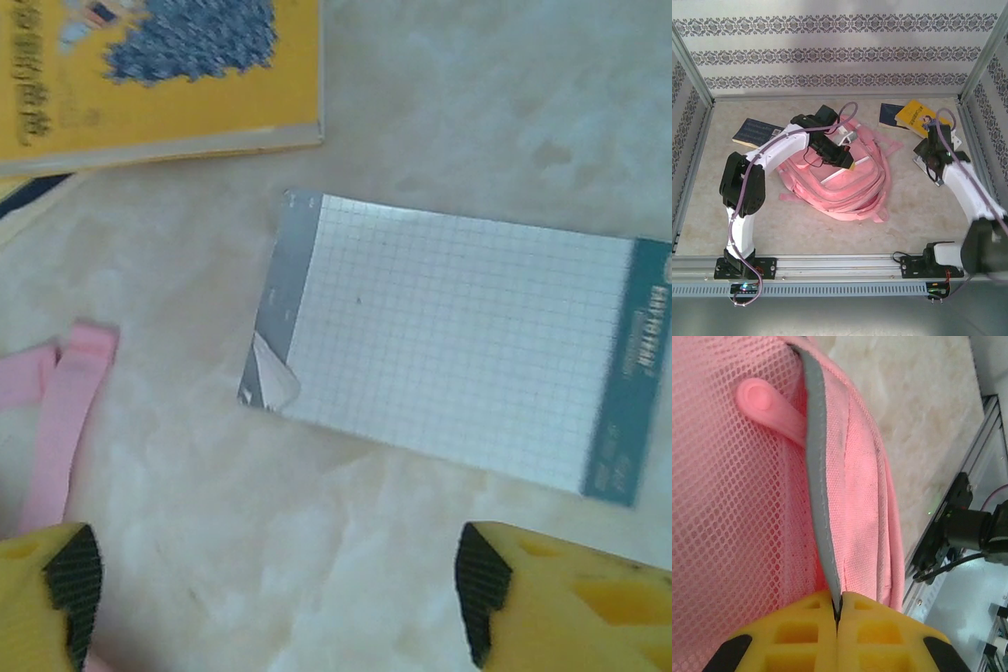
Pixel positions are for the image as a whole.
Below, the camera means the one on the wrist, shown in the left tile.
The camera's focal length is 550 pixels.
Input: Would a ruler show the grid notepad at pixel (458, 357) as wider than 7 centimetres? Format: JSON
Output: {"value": true}
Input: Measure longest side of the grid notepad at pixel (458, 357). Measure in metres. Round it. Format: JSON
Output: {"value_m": 0.15}
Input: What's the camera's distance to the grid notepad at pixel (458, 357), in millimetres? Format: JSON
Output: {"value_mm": 214}
